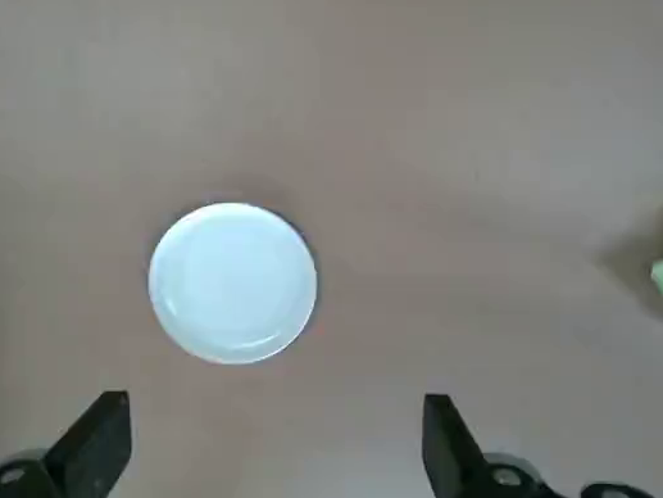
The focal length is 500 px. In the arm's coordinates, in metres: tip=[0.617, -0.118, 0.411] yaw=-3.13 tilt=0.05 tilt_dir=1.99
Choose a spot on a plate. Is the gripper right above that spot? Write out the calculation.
Plate: at (234, 284)
Going straight down, the gripper lands at: (297, 221)
Error right in the image ~ -0.072 m
Error up in the image ~ -0.070 m
Image right, in the arm's axes = (cos(yaw), sin(yaw)) = (cos(-3.13), sin(-3.13)) = (-1.000, -0.012)
Image up, in the arm's axes = (-sin(yaw), cos(yaw)) = (0.012, -1.000)
Move = error right * image right + error up * image up = -0.072 * (-1.000, -0.012) + (-0.070) * (0.012, -1.000) = (0.071, 0.071) m
Goal = tip + move = (0.617, -0.118) + (0.071, 0.071) = (0.688, -0.047) m
Length of the move = sqrt(0.071**2 + 0.071**2) = 0.100 m
Lined up (within 0.02 m)? 0.100 >= 0.02, so no
